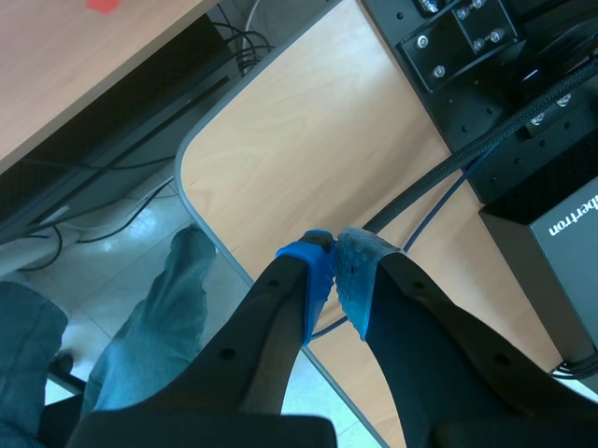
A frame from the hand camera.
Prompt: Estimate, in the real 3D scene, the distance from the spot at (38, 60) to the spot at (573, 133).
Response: around 0.513 metres

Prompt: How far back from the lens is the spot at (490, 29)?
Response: around 0.299 metres

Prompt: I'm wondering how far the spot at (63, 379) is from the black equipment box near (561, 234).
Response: around 1.236 metres

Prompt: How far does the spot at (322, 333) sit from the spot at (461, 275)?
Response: around 0.162 metres

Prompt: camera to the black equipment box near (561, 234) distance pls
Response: around 0.314 metres

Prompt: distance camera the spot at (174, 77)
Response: around 0.483 metres

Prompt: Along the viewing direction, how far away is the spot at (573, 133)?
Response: around 0.368 metres

